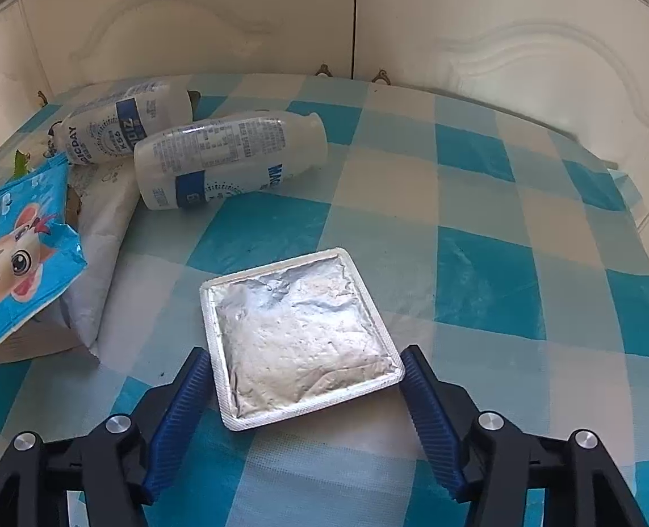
Report the depth value at the square silver foil pack at 302,326. Round it.
Answer:
0.12 m.
Please tell me the depth of pixel 298,421 as seen from the camera. Round it.
Answer:
0.11 m.
Please tell me the depth of pixel 393,304 as seen from the camera. Round it.
Answer:
0.14 m.
what is the distance from camera to pixel 218,320 minus the distance to pixel 180,488
Round it.
Answer:
0.03 m.
what is distance of pixel 515,241 to the camera
Round it.
Answer:
0.17 m.
The square silver foil pack at 302,326 and pixel 515,241: distance? Round it.
Answer:
0.12 m.
What's the depth to pixel 462,404? Round it.
Answer:
0.08 m.
the camera and pixel 560,158 less than 0.4 m apart?
Answer:
Yes.
